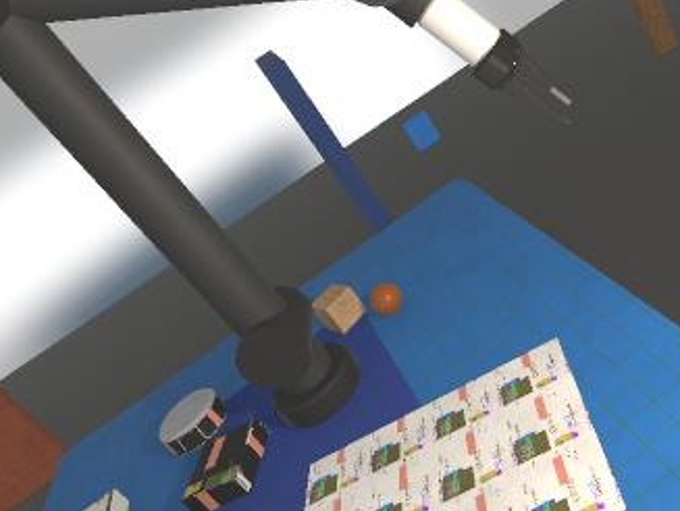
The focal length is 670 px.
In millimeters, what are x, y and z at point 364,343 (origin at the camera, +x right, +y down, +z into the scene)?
(36, 113, 888)

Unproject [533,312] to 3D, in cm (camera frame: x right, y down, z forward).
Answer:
(21.3, 6.4, 72.8)

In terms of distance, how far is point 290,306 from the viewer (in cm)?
80.1

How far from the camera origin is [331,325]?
0.950 meters

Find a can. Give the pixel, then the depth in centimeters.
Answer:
(192, 422), 92.1 centimeters

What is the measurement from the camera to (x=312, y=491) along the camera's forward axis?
725mm

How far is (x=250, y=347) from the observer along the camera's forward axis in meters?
0.769

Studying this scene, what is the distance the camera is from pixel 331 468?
0.734 metres

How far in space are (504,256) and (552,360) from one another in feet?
0.739

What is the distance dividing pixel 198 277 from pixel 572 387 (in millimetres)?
397

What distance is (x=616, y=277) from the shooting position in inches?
84.08

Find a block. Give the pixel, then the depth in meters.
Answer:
[337, 308], 0.930 meters

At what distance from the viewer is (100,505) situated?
91.2 cm

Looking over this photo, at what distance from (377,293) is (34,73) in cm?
45.9

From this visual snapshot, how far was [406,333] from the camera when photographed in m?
0.851
